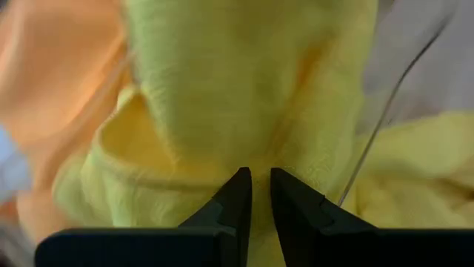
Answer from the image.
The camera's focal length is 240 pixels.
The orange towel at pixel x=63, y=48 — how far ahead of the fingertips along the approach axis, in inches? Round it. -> 6 inches along the approach axis.
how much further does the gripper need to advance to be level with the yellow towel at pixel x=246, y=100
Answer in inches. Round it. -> Approximately 1 inch.
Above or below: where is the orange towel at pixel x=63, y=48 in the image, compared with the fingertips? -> The orange towel at pixel x=63, y=48 appears above the fingertips in the image.
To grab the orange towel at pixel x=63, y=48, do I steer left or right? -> Left, no doubt.
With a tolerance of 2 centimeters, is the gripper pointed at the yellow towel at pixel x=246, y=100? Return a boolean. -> false
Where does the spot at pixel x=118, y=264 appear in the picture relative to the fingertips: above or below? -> The spot at pixel x=118, y=264 appears below the fingertips in the picture.
